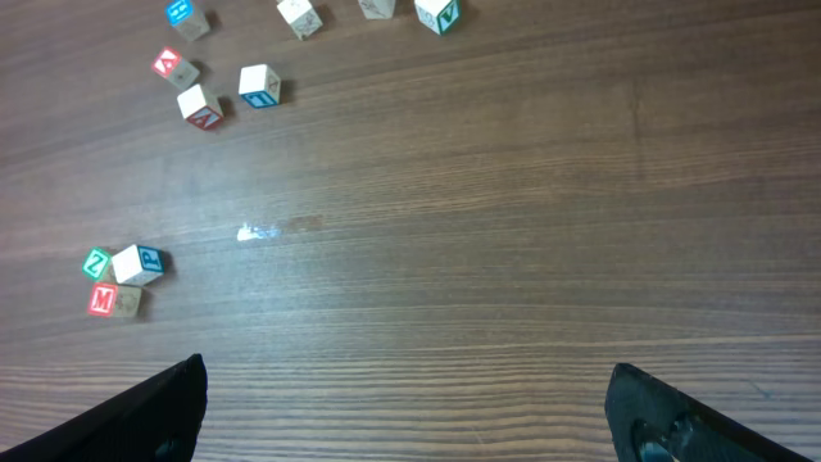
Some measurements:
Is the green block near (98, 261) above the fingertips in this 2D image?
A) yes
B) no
A
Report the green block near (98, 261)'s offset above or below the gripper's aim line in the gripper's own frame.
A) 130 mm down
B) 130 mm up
A
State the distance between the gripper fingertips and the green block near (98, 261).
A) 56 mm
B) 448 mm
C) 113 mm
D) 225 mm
B
